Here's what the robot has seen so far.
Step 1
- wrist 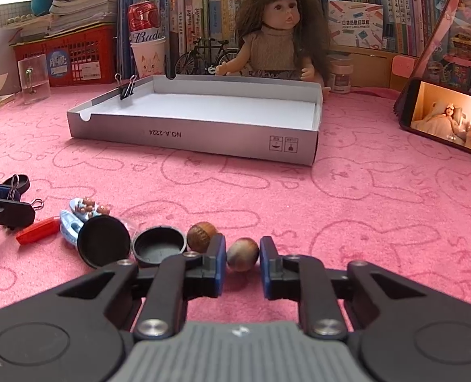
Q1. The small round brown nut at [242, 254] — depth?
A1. 150 millimetres.

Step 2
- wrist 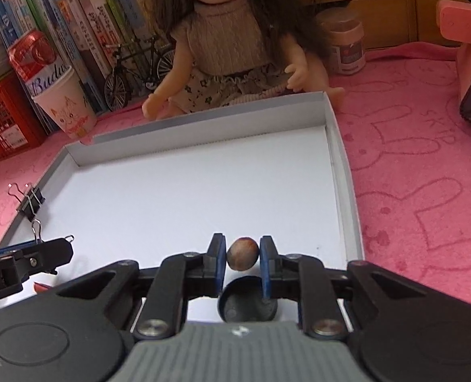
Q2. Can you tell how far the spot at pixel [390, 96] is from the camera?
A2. 263 millimetres.

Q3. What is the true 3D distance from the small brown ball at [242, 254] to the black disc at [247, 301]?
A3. 32 millimetres.

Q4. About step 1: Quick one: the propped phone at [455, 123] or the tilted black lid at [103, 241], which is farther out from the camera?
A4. The propped phone.

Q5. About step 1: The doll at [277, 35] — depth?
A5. 484 millimetres.

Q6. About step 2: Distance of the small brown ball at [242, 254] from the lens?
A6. 150 millimetres.

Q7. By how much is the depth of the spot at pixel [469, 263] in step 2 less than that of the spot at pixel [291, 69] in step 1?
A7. 370 millimetres.

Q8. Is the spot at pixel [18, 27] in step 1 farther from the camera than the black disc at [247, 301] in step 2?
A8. Yes.

